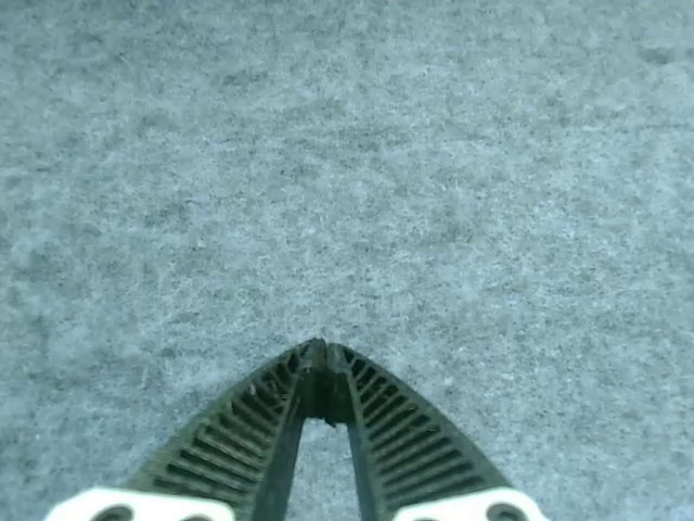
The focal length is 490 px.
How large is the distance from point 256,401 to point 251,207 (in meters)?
0.089

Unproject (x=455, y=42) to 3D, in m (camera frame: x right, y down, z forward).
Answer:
(0.041, -0.092, 0.207)

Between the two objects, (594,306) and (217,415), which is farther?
(594,306)

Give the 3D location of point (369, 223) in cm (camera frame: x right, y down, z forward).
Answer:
(0.4, -1.4, 17.4)

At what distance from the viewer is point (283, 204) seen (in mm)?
175

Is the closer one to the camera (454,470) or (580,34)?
(454,470)

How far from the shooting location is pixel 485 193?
18.1 centimetres

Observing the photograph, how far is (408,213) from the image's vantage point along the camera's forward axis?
177 mm

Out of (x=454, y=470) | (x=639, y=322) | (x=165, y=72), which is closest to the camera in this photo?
(x=454, y=470)

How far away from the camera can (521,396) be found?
156 mm

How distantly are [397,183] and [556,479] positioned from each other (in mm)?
110

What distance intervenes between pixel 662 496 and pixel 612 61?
16.9 centimetres

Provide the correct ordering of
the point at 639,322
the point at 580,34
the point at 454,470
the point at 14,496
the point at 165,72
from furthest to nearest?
the point at 580,34 > the point at 165,72 > the point at 639,322 > the point at 14,496 > the point at 454,470

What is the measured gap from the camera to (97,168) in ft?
0.578

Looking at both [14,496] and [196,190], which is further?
[196,190]

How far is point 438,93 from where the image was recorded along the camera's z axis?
19.7 cm

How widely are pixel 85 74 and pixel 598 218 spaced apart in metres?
0.202

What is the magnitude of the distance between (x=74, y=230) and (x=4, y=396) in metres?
0.056

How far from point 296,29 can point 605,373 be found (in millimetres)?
176

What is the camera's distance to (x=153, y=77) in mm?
191

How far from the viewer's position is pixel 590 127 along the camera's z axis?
0.195 metres

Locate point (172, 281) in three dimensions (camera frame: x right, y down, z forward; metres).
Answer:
(-0.062, 0.007, 0.162)

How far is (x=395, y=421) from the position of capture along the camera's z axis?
3.82 inches
